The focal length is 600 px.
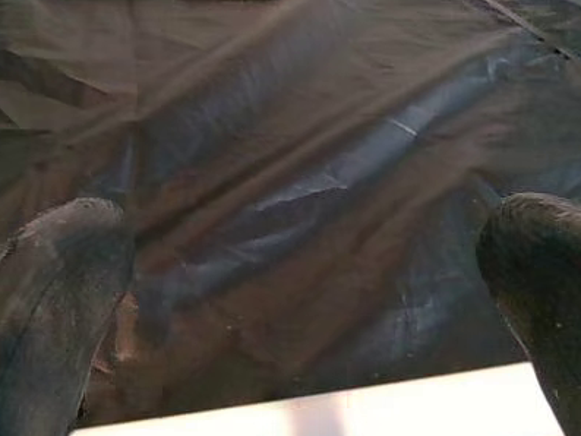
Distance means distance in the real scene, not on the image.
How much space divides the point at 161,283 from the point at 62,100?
0.154 m

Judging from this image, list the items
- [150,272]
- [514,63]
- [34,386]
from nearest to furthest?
1. [34,386]
2. [150,272]
3. [514,63]

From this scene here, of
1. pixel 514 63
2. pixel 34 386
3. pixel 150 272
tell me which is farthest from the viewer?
pixel 514 63

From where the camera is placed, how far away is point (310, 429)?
166 millimetres

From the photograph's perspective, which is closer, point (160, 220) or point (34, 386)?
point (34, 386)

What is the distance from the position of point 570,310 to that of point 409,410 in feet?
0.360

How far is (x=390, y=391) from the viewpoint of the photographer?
0.184 meters

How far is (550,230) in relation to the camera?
0.275 ft

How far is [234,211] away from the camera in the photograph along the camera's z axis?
265 mm

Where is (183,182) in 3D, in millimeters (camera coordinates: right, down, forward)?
(-50, -17, 277)

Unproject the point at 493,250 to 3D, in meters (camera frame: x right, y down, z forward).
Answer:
(0.034, 0.005, 0.101)

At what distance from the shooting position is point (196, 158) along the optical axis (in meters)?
0.295

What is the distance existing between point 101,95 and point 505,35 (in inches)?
14.34

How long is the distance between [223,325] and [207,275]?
0.024m

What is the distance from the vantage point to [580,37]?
0.549 m

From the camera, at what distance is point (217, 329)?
21.6cm

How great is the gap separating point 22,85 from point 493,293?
1.005 ft

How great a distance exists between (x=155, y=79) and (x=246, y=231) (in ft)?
0.506

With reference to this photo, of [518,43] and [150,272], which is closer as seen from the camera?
[150,272]

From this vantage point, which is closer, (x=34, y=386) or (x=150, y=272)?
(x=34, y=386)

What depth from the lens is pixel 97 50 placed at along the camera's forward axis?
38.6 centimetres

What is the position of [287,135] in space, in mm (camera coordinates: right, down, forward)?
(-2, -46, 325)

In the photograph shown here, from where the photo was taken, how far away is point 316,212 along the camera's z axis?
0.275m
